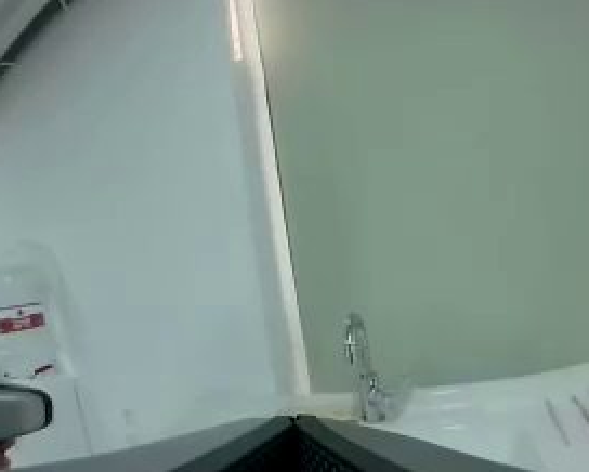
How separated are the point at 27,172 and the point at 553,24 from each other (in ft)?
7.090

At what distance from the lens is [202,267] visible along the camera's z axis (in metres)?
0.893

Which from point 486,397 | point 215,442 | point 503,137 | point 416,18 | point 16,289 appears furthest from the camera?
point 16,289

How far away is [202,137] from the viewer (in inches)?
36.20

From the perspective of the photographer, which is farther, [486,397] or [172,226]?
[172,226]

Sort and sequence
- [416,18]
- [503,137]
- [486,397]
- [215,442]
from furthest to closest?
1. [416,18]
2. [503,137]
3. [486,397]
4. [215,442]

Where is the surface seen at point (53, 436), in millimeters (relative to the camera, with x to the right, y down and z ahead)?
(-970, 776, 990)

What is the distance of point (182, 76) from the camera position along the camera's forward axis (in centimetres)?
96.9

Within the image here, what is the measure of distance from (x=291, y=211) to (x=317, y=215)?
0.273 feet

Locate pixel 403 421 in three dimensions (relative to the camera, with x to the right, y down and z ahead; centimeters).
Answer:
(23.6, 39.7, 61.7)

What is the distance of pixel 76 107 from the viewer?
47.39 inches

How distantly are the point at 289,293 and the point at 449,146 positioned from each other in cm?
60.2

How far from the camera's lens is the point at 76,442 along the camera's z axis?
1.064 meters

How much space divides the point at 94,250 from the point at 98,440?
0.798m

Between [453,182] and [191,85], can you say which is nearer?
[453,182]

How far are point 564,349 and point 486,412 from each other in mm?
301

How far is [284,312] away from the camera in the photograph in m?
0.912

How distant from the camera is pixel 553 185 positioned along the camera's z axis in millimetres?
694

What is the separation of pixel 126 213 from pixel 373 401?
0.937m

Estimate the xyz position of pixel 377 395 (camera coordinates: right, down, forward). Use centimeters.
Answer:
(17.5, 33.3, 62.5)

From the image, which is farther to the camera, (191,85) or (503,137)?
(191,85)

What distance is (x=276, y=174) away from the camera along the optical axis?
986 millimetres

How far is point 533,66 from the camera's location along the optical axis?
718 mm
